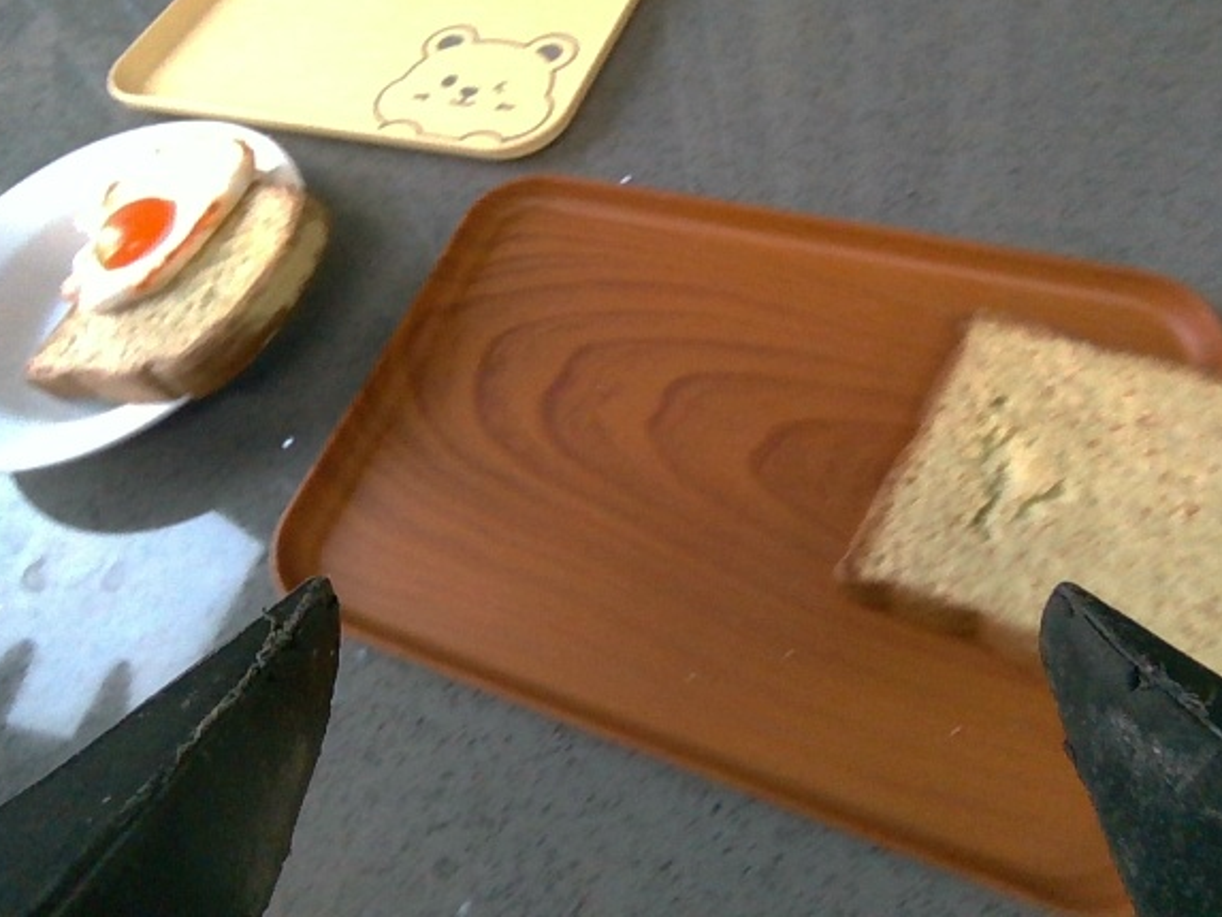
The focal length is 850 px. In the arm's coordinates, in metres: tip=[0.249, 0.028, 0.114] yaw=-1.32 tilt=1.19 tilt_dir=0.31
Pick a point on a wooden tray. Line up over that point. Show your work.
Wooden tray: pixel (585, 500)
Where the gripper would land: (727, 883)
Gap right in the picture: about -0.044 m
Gap up in the picture: about 0.126 m
Picture right, in the arm's axes = (cos(yaw), sin(yaw)) = (cos(-1.32), sin(-1.32)) = (0.248, -0.969)
Picture up, in the arm's axes = (-sin(yaw), cos(yaw)) = (0.969, 0.248)
Move = gap right * picture right + gap up * picture up = -0.044 * (0.248, -0.969) + 0.126 * (0.969, 0.248) = (0.111, 0.074) m
Goal = tip + move = (0.249, 0.028) + (0.111, 0.074) = (0.360, 0.102) m
Length of the move = sqrt(0.111^2 + 0.074^2) = 0.133 m
Lined up to begin with (within 0.02 m)? 0.133 >= 0.02, so no
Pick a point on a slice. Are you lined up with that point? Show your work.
Slice: pixel (186, 340)
Where the gripper would land: (727, 883)
Gap right in the picture: about -0.192 m
Gap up in the picture: about 0.175 m
Picture right, in the arm's axes = (cos(yaw), sin(yaw)) = (cos(-1.32), sin(-1.32)) = (0.248, -0.969)
Picture up, in the arm's axes = (-sin(yaw), cos(yaw)) = (0.969, 0.248)
Move = gap right * picture right + gap up * picture up = -0.192 * (0.248, -0.969) + 0.175 * (0.969, 0.248) = (0.122, 0.229) m
Goal = tip + move = (0.249, 0.028) + (0.122, 0.229) = (0.371, 0.257) m
Length of the move = sqrt(0.122^2 + 0.229^2) = 0.259 m
Lined up (within 0.02 m)? 0.259 >= 0.02, so no
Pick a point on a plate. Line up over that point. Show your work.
Plate: pixel (7, 265)
Where the gripper would land: (727, 883)
Gap right in the picture: about -0.332 m
Gap up in the picture: about 0.265 m
Picture right, in the arm's axes = (cos(yaw), sin(yaw)) = (cos(-1.32), sin(-1.32)) = (0.248, -0.969)
Picture up, in the arm's axes = (-sin(yaw), cos(yaw)) = (0.969, 0.248)
Move = gap right * picture right + gap up * picture up = -0.332 * (0.248, -0.969) + 0.265 * (0.969, 0.248) = (0.174, 0.387) m
Goal = tip + move = (0.249, 0.028) + (0.174, 0.387) = (0.423, 0.415) m
Length of the move = sqrt(0.174^2 + 0.387^2) = 0.424 m
Lined up to begin with (within 0.02 m)? 0.424 >= 0.02, so no
